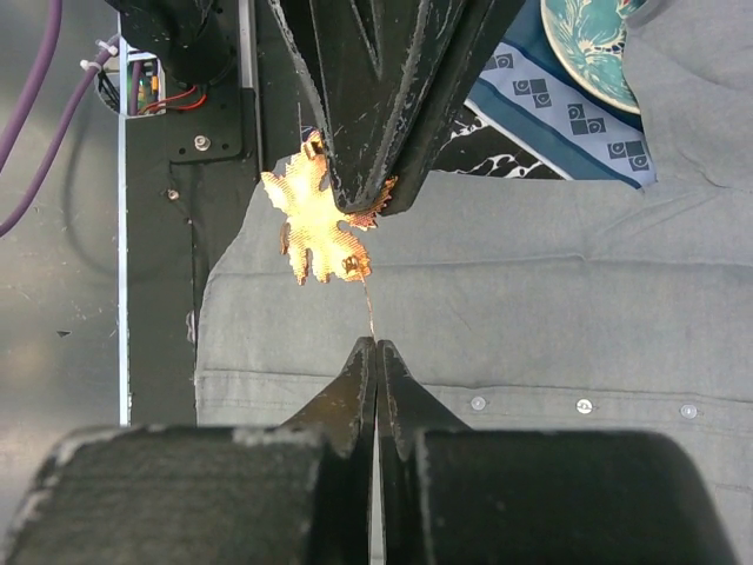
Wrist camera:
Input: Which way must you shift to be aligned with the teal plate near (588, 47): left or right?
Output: Right.
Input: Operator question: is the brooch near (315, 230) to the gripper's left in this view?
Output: Yes.
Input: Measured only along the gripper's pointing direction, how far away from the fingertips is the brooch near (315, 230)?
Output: About 2.4 cm.
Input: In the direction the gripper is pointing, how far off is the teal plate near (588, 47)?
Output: About 36.0 cm.
